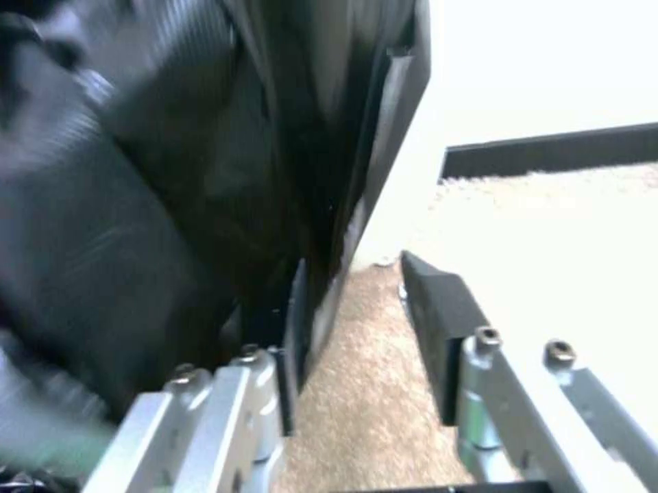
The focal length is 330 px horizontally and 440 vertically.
> distance from camera to the spot at (428, 418)? Tell me briefly.
Roughly 34.8cm.
> distance from camera to the spot at (470, 273)? Tell me briefly.
Roughly 45.3cm.
> Using depth, how far is the spot at (470, 273) from the spot at (428, 418)? Tell me briefly.
Roughly 17.5cm.
